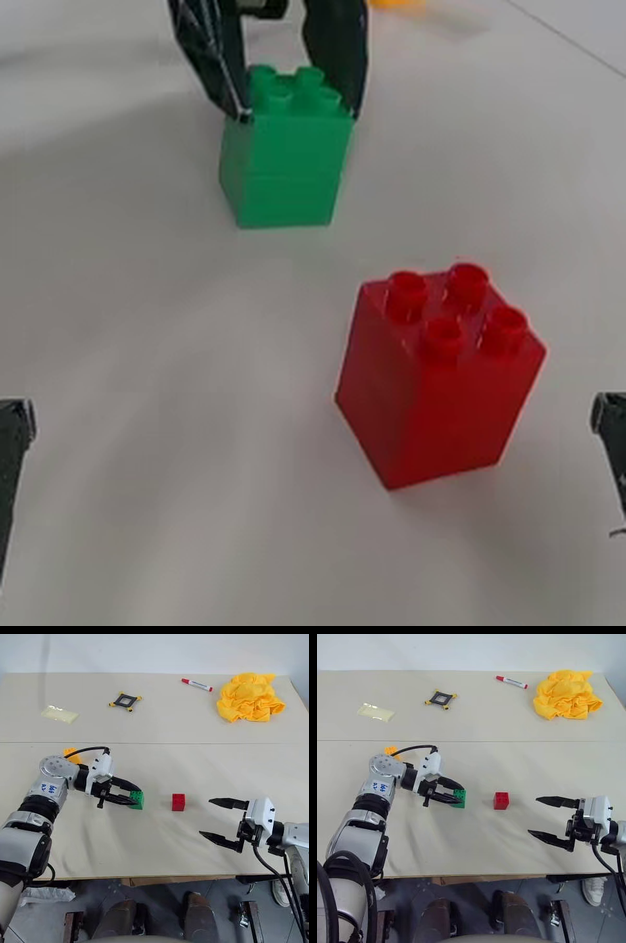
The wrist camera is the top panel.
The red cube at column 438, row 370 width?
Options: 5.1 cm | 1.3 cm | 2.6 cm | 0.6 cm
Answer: 5.1 cm
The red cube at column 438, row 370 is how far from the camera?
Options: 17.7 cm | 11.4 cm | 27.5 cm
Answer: 17.7 cm
